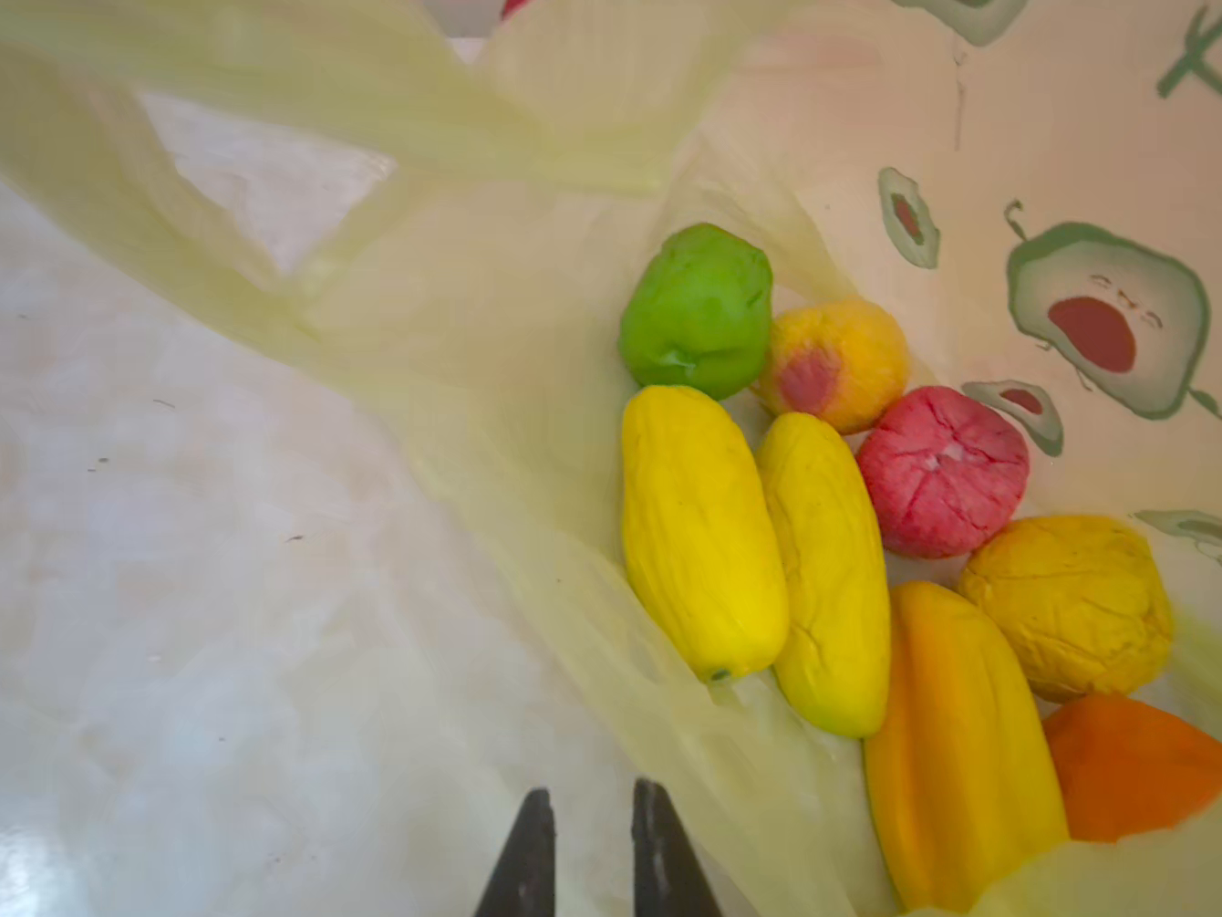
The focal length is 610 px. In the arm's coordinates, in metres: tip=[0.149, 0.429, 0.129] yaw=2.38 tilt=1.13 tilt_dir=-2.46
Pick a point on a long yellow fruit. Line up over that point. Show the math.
Long yellow fruit: pixel (957, 762)
Going straight down, the gripper lands at: (492, 899)
Offset right in the picture ~ 0.146 m
Offset up in the picture ~ 0.037 m
Picture right, in the arm's axes = (cos(yaw), sin(yaw)) = (cos(2.38), sin(2.38)) = (-0.724, 0.690)
Picture up, in the arm's axes = (-sin(yaw), cos(yaw)) = (-0.690, -0.724)
Move = offset right * picture right + offset up * picture up = 0.146 * (-0.724, 0.690) + 0.037 * (-0.690, -0.724) = (-0.131, 0.074) m
Target = tip + move = (0.149, 0.429) + (-0.131, 0.074) = (0.018, 0.503) m
Length of the move = sqrt((-0.131)**2 + 0.074**2) = 0.150 m
Lined up before the move (within 0.02 m)? 0.150 >= 0.02, so no
